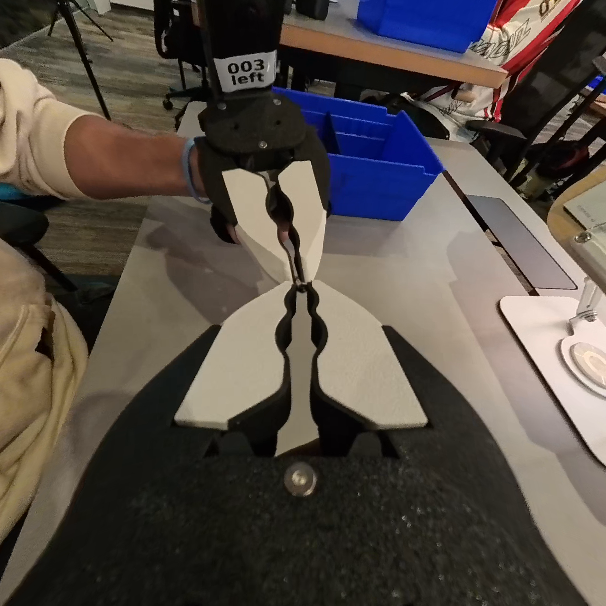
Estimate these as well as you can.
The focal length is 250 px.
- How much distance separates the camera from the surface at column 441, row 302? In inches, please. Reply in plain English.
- Looking through the camera, the surface at column 441, row 302 is about 14.2 in away.
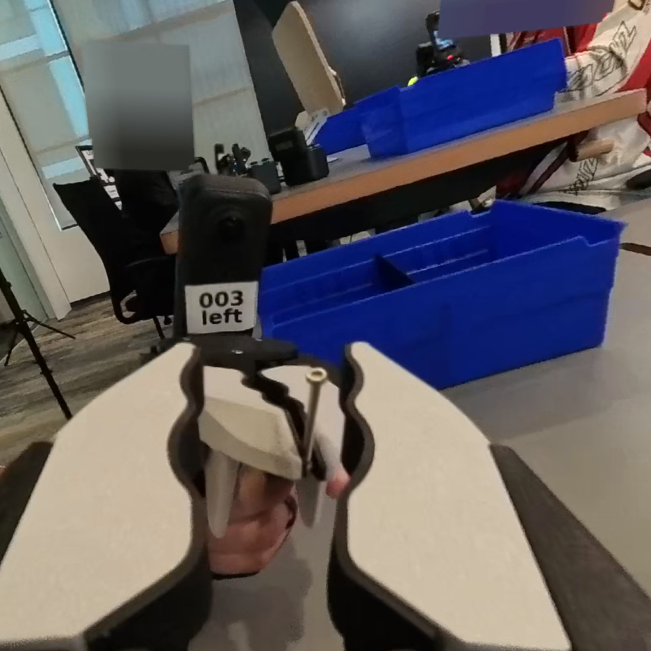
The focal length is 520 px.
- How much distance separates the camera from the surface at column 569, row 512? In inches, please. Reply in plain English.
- Looking through the camera, the surface at column 569, row 512 is about 3.2 in away.
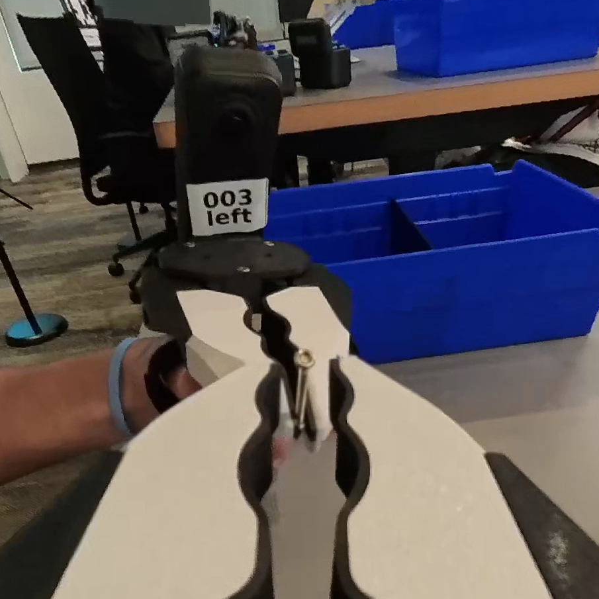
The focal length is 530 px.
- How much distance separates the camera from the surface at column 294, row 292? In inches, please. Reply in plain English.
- Looking through the camera, the surface at column 294, row 292 is about 9.4 in away.
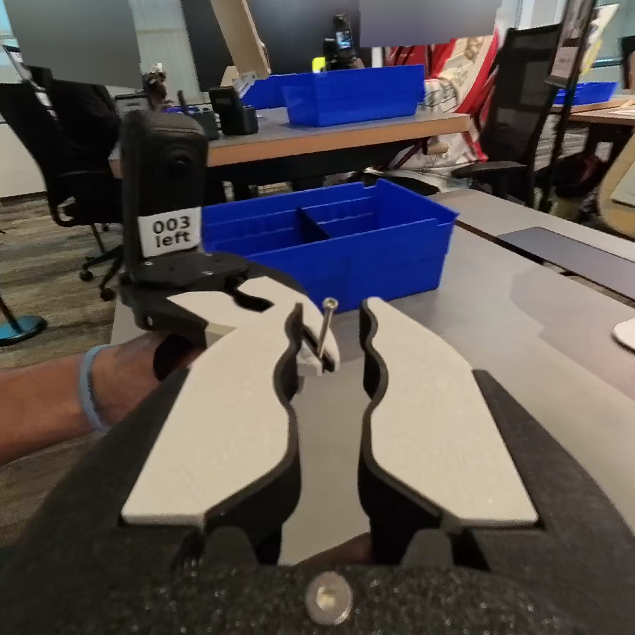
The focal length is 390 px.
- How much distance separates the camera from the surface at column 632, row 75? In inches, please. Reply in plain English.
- Looking through the camera, the surface at column 632, row 75 is about 87.8 in away.
